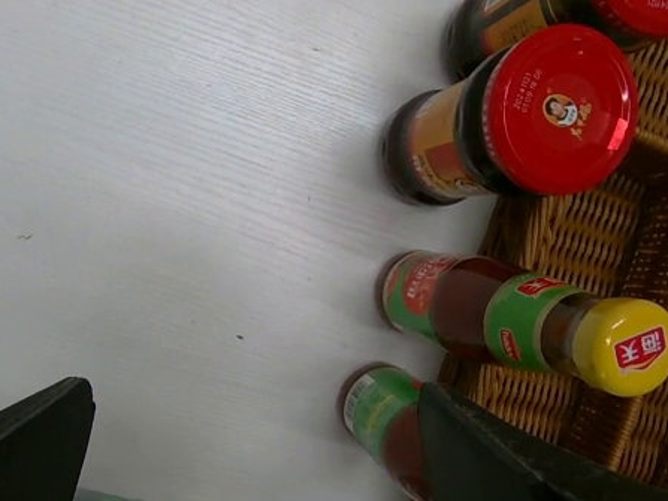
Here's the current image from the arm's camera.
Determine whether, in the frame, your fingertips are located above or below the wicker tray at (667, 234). below
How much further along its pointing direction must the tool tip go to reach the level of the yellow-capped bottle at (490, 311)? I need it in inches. 3.2 in
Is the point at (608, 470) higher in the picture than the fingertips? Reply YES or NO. NO
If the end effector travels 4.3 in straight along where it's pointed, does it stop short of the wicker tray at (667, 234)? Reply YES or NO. YES
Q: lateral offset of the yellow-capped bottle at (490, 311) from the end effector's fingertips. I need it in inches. right 3.8 in
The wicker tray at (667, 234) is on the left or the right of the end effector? right
